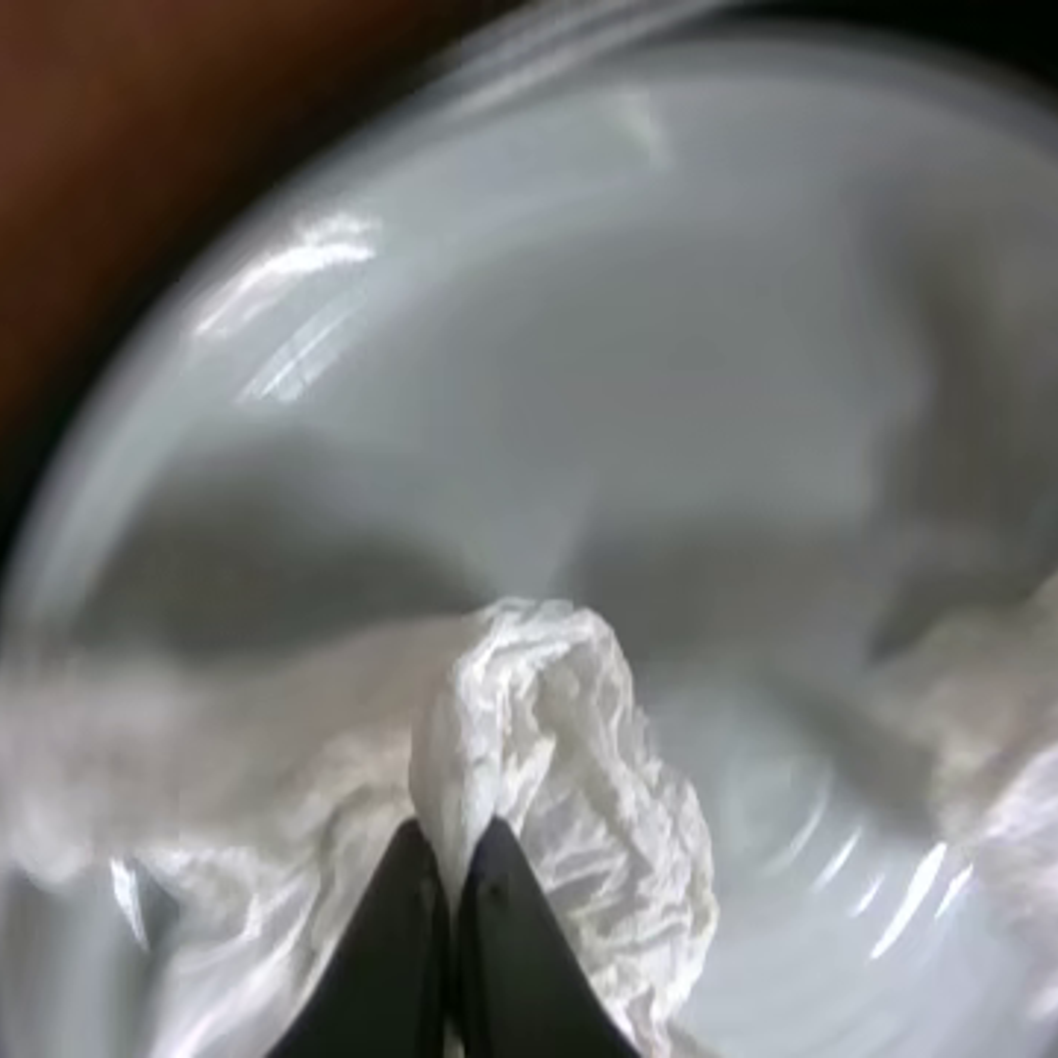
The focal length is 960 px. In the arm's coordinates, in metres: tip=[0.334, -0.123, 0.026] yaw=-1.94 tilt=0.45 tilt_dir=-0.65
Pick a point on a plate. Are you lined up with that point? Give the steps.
Plate: at (718, 342)
Going straight down, the gripper lands at: (426, 790)
Error right in the picture ≈ 0.042 m
Error up in the picture ≈ 0.060 m
Picture right, in the arm's axes = (cos(yaw), sin(yaw)) = (cos(-1.94), sin(-1.94)) = (-0.361, -0.933)
Picture up, in the arm's axes = (-sin(yaw), cos(yaw)) = (0.933, -0.361)
Move = error right · picture right + error up · picture up = 0.042 · (-0.361, -0.933) + 0.060 · (0.933, -0.361) = (0.041, -0.061) m
Target = tip + move = (0.334, -0.123) + (0.041, -0.061) = (0.375, -0.184) m
Distance to move = √(0.041² + (-0.061)²) = 0.073 m
Lined up (within 0.02 m)? 0.073 ≥ 0.02, so no
